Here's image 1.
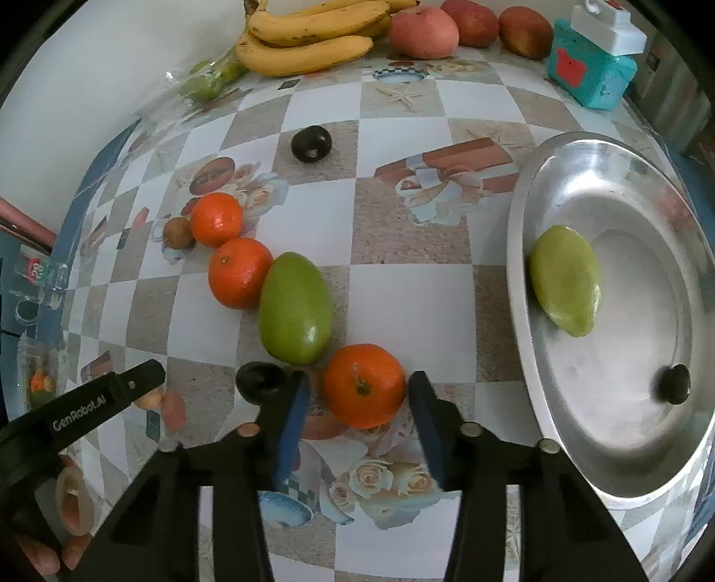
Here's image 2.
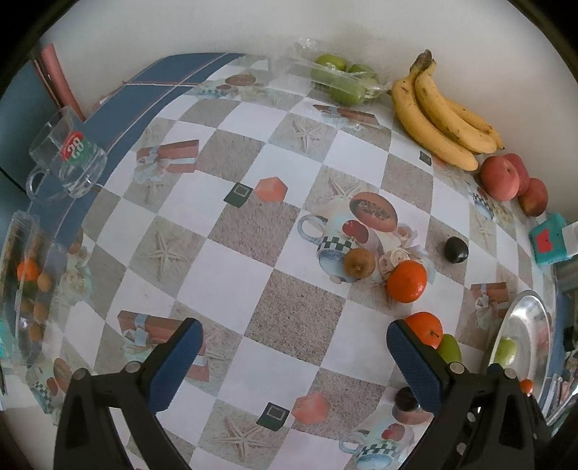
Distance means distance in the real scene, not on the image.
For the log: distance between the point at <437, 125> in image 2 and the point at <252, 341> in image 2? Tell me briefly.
roughly 13.5 in

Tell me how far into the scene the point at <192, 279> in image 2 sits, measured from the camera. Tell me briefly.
Roughly 7.0 in from the viewpoint.

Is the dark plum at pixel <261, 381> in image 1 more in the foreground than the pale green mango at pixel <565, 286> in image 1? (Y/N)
N

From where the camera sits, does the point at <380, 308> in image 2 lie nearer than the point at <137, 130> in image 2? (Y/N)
Y

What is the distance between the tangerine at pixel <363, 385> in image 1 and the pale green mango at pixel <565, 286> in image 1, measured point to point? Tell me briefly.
Around 4.0 in, point to point.

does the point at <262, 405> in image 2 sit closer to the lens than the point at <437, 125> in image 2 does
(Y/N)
Y

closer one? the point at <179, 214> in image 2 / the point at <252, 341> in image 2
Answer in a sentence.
Pretty sure it's the point at <252, 341> in image 2.

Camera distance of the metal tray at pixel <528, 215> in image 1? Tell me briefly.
4.3 in.

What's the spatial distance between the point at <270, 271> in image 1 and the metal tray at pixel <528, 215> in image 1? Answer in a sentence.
That's roughly 5.0 in.

